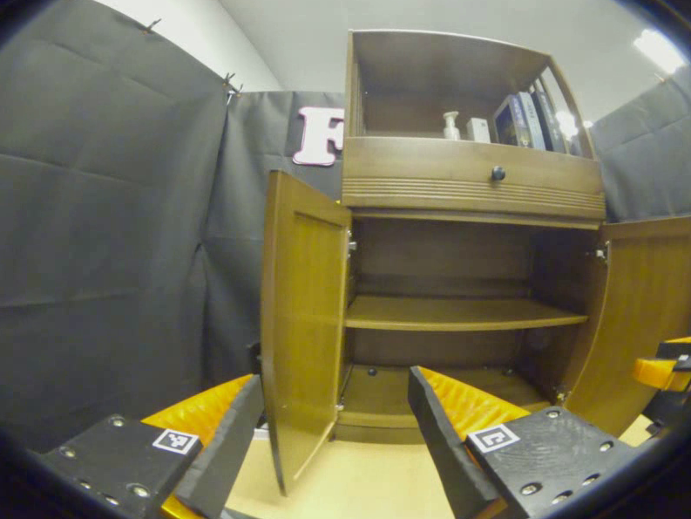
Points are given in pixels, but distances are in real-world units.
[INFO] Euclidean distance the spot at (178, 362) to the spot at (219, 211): 39 cm
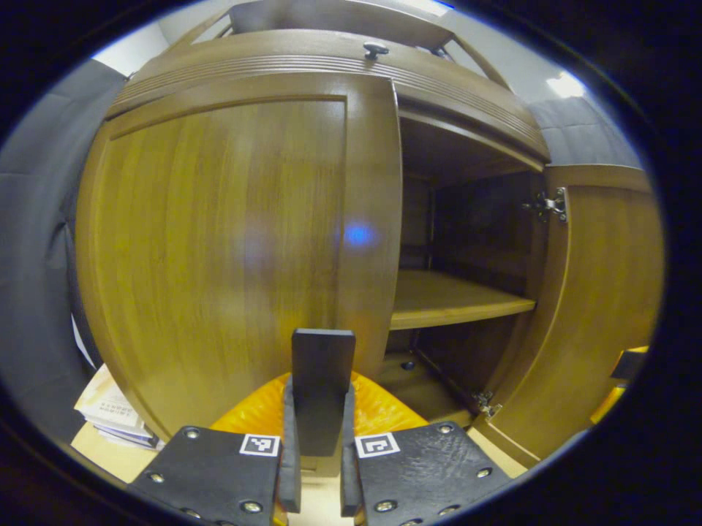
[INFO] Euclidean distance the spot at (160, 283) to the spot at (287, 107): 16 cm
